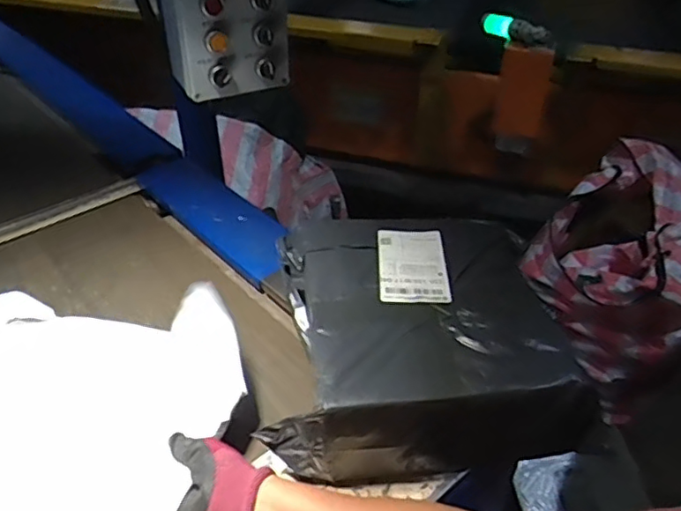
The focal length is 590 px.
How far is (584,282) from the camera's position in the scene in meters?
1.29

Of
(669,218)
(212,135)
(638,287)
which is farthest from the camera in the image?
(669,218)

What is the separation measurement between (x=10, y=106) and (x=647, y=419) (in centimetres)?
168.8

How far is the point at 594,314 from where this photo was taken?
1.32 metres

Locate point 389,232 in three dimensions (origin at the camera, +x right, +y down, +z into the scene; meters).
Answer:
(0.060, -0.028, 0.718)

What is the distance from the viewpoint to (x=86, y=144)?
122.9 centimetres

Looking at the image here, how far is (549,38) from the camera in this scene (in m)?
1.71

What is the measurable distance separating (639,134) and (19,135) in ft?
5.24

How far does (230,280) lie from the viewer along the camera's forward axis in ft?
2.92

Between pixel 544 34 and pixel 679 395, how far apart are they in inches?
40.76

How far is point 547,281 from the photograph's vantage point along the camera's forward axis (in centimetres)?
137.5

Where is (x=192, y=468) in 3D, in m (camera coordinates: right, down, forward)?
(-0.134, 0.194, 0.535)

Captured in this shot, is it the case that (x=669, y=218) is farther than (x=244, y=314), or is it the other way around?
(x=669, y=218)

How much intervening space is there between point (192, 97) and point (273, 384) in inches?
15.94

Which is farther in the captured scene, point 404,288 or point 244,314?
point 244,314

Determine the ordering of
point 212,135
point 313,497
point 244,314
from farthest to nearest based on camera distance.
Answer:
point 212,135, point 244,314, point 313,497

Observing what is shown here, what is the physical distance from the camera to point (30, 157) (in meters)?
1.41

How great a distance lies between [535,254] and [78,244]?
100.3 cm

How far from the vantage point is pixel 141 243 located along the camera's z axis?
0.95 m

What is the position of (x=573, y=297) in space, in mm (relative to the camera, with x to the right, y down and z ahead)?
(512, 92, 1291)

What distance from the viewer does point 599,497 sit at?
1.23 metres

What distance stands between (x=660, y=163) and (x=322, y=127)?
41.02 inches
